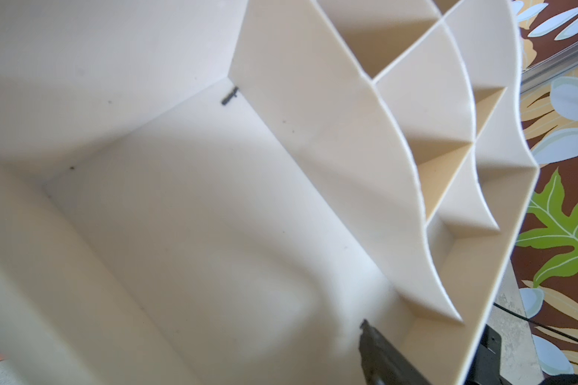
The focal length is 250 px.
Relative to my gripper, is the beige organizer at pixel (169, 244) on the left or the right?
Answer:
left
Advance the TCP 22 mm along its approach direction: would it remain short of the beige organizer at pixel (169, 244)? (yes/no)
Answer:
no
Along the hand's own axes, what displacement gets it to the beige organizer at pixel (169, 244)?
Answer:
34 mm to the left, then 35 mm up, then 10 mm forward
